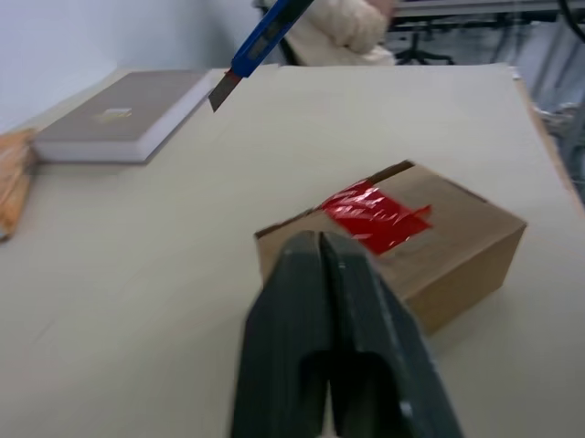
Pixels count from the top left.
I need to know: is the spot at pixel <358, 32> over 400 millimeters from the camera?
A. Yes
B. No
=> A
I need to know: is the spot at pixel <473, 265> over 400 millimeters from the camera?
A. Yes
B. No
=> B
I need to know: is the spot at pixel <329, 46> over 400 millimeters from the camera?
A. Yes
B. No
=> A
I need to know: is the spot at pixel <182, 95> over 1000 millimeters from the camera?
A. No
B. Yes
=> A
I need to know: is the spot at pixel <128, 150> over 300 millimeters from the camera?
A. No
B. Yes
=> B
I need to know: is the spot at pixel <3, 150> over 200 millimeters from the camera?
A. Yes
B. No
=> A
